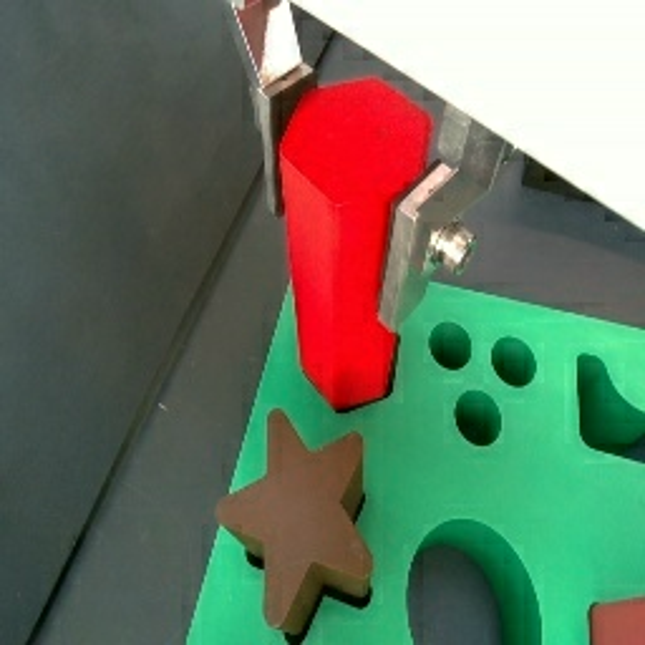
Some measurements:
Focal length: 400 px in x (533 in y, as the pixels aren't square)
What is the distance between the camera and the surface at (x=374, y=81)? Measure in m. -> 0.135 m.
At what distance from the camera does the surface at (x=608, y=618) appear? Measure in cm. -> 14.7 cm.
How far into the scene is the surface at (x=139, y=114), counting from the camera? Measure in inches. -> 10.9 in.
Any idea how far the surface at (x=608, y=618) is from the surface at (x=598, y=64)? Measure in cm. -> 15.6 cm.
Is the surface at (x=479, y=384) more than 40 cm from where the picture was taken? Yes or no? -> No.
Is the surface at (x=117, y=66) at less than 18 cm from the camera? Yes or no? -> No.
